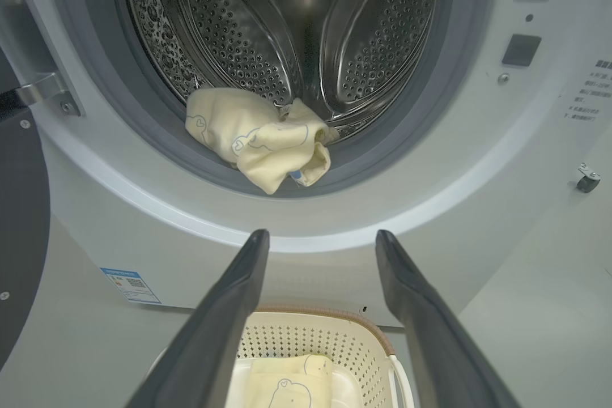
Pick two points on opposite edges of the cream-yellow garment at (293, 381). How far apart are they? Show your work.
True size: about 12.3 cm
Edges: (247, 381), (331, 381)
Size in the image = 331 - 247 = 84 px
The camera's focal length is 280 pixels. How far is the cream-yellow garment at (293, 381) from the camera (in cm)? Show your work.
Depth = focal length * true size / size in the image = 280 * 12.3 / 84 = 41.0 cm
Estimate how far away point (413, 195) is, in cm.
30.0
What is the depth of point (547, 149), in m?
0.235
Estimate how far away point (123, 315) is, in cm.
50.5
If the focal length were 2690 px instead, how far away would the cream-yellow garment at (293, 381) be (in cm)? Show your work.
Depth = focal length * true size / size in the image = 2690 * 12.3 / 84 = 393.9 cm
